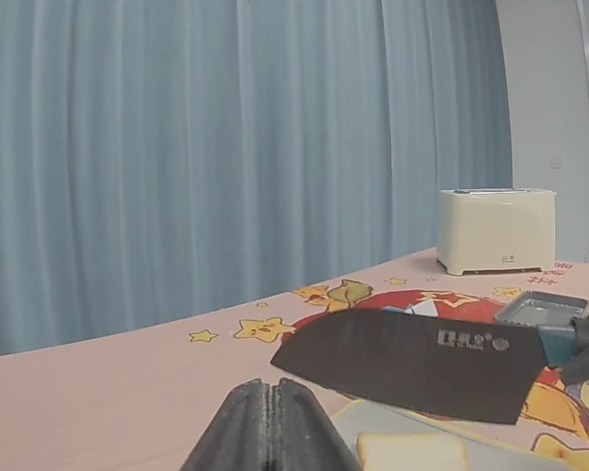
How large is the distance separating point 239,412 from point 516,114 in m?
3.21

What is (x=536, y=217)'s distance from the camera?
2.317 ft

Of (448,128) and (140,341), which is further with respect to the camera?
(448,128)

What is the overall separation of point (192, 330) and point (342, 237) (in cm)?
98.7

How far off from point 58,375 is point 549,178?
10.140 feet

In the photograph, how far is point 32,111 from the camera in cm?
71.5

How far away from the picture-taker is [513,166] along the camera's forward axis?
2712mm

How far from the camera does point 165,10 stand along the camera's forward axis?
89.2 cm

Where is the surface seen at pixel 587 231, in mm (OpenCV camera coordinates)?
(2081, 24, 2369)

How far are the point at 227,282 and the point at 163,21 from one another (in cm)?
77.9

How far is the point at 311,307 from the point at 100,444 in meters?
0.37

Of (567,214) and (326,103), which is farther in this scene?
(567,214)

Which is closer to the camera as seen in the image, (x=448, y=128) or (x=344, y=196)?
(x=344, y=196)

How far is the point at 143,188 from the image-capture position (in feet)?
3.08

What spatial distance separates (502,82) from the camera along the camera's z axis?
2.56m

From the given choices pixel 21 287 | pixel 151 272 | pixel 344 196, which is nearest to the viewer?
pixel 21 287

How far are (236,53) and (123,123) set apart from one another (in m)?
0.40

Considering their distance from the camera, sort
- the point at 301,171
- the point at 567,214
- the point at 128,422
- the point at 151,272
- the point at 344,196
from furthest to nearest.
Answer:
the point at 567,214 → the point at 344,196 → the point at 301,171 → the point at 151,272 → the point at 128,422

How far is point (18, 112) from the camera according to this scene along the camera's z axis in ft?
2.31

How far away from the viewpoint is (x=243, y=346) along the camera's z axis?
459mm

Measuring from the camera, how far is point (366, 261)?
153.8 centimetres

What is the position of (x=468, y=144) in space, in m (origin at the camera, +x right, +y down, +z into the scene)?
(1.049, -0.523, 2.150)

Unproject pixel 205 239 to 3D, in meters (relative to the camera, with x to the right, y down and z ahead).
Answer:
(-0.255, 0.014, 1.080)
